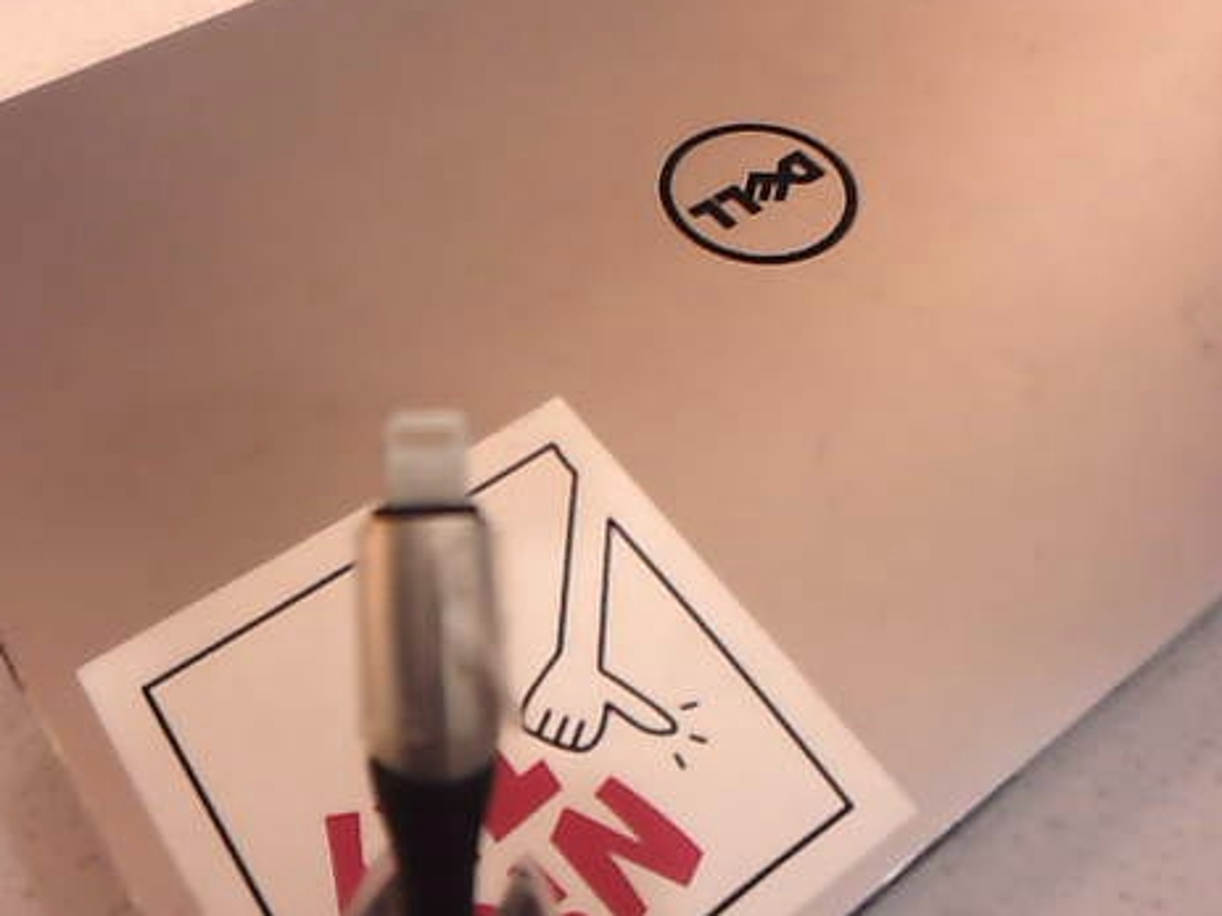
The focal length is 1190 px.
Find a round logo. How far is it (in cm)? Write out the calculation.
Pixel: (750, 188)
Opposite edges: (661, 192), (856, 192)
Size in pixels = 856 - 661 = 195 px
Physical size ~ 4.0 cm
Depth = focal length * physical size / size in pixels = 1190 * 4.0 / 195 = 24.4 cm
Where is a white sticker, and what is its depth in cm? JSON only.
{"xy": [687, 790], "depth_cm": 17.5}
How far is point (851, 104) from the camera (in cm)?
26.1
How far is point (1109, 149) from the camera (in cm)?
25.4
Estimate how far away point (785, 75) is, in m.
0.266
